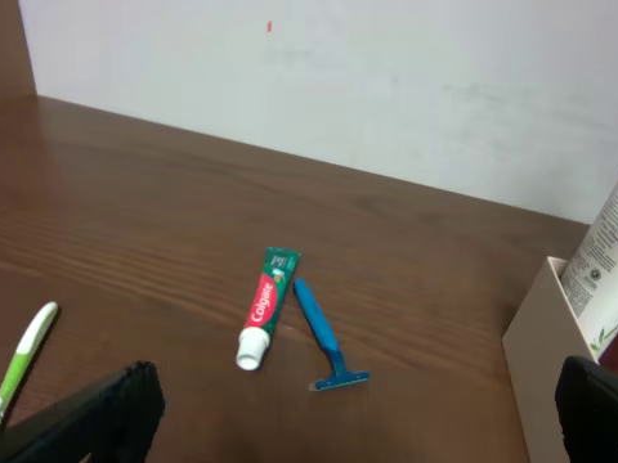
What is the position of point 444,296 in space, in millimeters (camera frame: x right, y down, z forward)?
(132, 63, 393)

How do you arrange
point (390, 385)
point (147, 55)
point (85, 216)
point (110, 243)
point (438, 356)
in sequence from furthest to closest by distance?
point (147, 55)
point (85, 216)
point (110, 243)
point (438, 356)
point (390, 385)

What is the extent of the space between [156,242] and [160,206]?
0.066m

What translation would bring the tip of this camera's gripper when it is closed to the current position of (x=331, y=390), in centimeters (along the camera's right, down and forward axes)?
(0.8, 7.7, 19.6)

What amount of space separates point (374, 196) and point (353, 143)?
0.313ft

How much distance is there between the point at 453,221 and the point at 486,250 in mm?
63

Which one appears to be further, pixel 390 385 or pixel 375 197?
pixel 375 197

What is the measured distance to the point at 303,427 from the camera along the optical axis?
0.264 meters

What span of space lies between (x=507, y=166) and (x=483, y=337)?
30.6cm

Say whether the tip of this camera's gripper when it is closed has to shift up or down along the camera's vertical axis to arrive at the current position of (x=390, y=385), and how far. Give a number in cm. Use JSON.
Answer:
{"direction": "down", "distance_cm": 7.8}

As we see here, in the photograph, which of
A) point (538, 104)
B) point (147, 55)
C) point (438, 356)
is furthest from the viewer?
point (147, 55)

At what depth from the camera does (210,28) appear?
0.570 meters

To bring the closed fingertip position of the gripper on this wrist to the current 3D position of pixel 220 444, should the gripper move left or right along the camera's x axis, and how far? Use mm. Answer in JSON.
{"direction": "left", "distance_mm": 60}

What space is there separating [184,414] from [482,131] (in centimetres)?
48.7

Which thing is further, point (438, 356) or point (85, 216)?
point (85, 216)

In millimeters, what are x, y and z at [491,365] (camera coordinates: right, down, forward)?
(148, 109, 325)

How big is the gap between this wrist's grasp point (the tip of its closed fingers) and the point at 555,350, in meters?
0.216

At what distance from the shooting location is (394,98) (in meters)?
0.554

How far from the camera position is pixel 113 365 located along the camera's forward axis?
11.38 inches

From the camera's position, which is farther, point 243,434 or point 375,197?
point 375,197

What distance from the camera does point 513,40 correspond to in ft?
1.589

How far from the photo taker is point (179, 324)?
32.6cm

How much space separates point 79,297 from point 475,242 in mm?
406

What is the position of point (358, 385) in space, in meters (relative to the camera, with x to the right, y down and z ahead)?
(0.036, 0.110, 0.296)

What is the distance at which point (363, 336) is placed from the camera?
0.337 m

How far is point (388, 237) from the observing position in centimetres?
47.1

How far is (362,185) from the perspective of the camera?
22.55 inches
